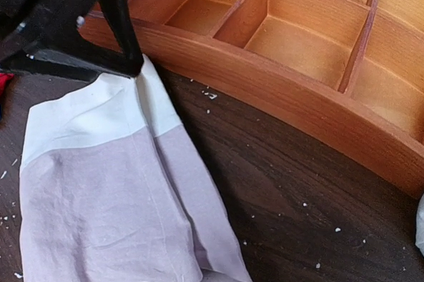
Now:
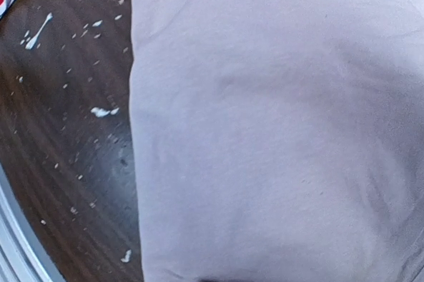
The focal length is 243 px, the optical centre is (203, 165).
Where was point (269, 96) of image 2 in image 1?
[76, 271]
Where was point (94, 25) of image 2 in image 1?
[4, 218]
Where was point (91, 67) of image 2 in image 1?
[8, 247]
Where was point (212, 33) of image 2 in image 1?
[50, 235]
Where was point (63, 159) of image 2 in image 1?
out of view
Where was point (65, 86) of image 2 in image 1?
out of view
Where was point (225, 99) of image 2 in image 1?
[60, 274]
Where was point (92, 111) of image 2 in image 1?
[14, 273]
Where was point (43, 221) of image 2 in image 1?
out of view
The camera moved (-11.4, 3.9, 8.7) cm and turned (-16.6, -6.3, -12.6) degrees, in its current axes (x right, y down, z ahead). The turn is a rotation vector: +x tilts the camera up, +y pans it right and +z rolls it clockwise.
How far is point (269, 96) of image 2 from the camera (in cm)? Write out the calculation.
In image 1: (76, 271)
Lens distortion: too large to triangulate
Estimated depth ~ 9.2 cm
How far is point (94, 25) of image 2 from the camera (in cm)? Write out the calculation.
In image 1: (4, 218)
Lens distortion: too large to triangulate
Estimated depth ~ 11.9 cm
